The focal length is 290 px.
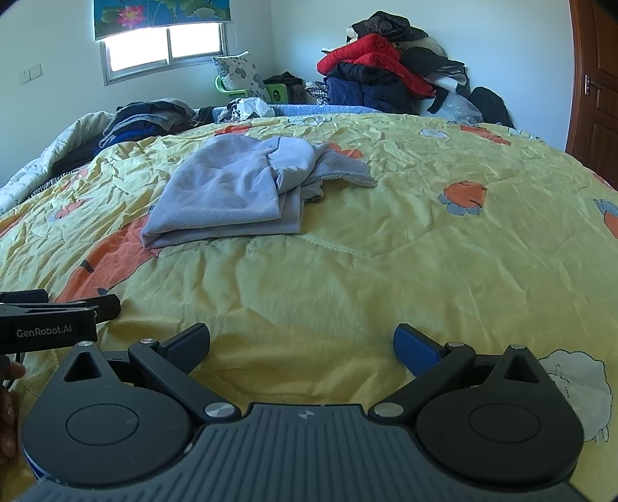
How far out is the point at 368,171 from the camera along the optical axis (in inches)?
13.26

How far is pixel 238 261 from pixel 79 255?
7.57 inches

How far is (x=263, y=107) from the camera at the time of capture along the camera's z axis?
2.674 feet

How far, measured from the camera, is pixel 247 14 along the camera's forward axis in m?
1.94

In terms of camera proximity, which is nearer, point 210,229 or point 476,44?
point 210,229

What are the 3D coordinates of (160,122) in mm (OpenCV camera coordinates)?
(-400, -375, 659)

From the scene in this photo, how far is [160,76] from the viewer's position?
170.2 cm

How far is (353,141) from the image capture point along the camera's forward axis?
0.45 m

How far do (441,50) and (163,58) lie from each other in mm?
2083

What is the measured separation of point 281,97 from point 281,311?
243.0 centimetres

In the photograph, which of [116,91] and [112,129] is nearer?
[112,129]

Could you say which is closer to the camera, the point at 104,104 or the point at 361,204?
the point at 361,204

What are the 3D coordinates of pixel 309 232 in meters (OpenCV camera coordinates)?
(0.004, -0.021, 0.238)

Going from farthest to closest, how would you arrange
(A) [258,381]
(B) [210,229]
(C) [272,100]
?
(C) [272,100] > (B) [210,229] > (A) [258,381]

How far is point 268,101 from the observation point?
6.786ft

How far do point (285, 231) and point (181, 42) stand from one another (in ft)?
8.19

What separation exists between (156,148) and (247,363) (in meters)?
0.65

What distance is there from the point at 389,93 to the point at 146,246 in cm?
148.5

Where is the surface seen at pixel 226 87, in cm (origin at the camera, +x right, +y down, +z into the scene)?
(-60.4, -131.5, 187.7)

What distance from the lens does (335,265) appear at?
199mm

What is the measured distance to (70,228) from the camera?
0.30 meters

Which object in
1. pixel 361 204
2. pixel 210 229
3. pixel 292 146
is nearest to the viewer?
pixel 210 229

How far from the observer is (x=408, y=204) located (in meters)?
0.27
